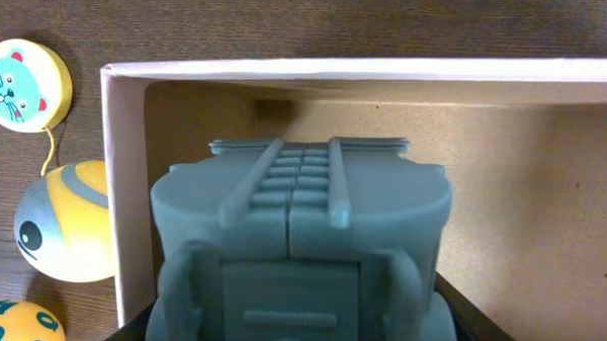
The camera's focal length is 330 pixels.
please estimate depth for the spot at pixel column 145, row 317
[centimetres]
Around 6.6cm.
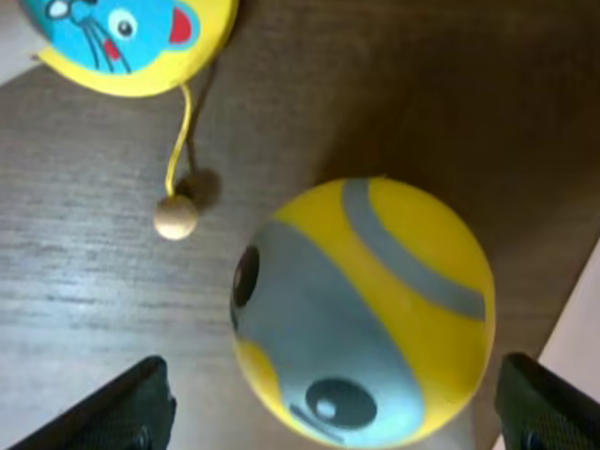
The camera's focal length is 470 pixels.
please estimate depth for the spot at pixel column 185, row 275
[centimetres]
Around 14.8cm.
